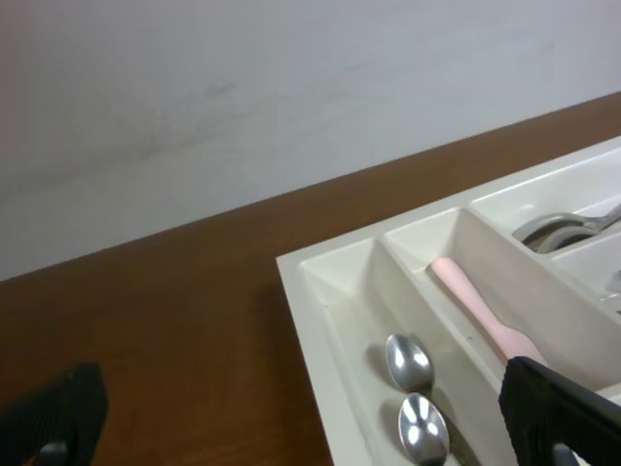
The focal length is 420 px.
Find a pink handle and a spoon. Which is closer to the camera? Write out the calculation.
Pink handle: at (510, 341), depth ≈ 29.0 cm
Spoon: at (422, 425), depth ≈ 23.0 cm
Comparison: 23.0 < 29.0
Answer: spoon
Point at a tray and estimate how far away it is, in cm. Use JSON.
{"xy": [364, 291], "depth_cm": 37.5}
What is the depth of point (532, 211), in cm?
38.6
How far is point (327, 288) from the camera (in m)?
0.37
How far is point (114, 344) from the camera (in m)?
0.42
